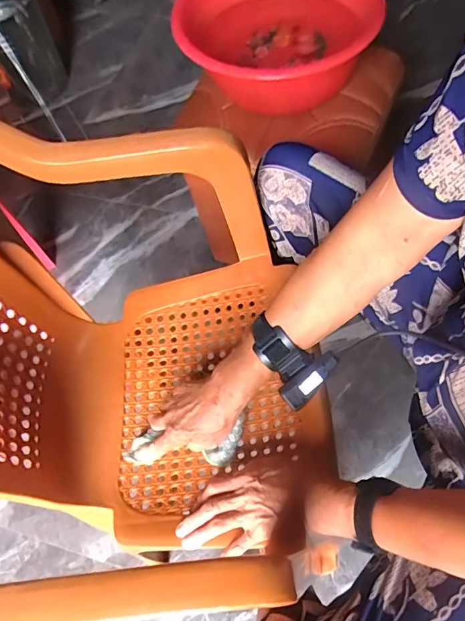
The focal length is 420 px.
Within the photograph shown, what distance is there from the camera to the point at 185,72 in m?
1.53

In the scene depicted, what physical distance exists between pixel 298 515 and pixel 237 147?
1.302ft

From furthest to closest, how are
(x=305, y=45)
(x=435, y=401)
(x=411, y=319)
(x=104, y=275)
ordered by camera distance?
(x=104, y=275) > (x=305, y=45) > (x=411, y=319) > (x=435, y=401)

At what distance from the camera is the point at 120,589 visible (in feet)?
0.83

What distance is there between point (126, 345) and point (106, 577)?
0.37 m

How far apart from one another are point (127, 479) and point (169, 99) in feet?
4.20

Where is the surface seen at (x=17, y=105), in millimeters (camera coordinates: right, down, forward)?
(-679, -636, 1643)

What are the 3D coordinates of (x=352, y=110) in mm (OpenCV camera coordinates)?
(204, -317, 737)

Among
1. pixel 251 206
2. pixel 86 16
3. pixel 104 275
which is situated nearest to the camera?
pixel 251 206

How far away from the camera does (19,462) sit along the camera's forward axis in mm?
450

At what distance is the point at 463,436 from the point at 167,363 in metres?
0.39

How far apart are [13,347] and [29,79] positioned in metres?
1.25

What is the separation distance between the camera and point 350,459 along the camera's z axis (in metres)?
0.74

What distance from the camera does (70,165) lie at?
50.3 cm

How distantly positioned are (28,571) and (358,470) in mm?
638

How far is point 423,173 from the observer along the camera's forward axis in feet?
1.00

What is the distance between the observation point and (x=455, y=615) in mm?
299

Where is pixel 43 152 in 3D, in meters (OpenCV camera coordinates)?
(-0.187, -0.152, 0.501)

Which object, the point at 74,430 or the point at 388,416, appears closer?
the point at 74,430

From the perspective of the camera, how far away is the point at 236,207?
1.799ft

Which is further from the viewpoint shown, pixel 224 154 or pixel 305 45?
pixel 305 45

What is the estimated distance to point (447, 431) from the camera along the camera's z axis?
352mm

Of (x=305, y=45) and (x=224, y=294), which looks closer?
(x=224, y=294)
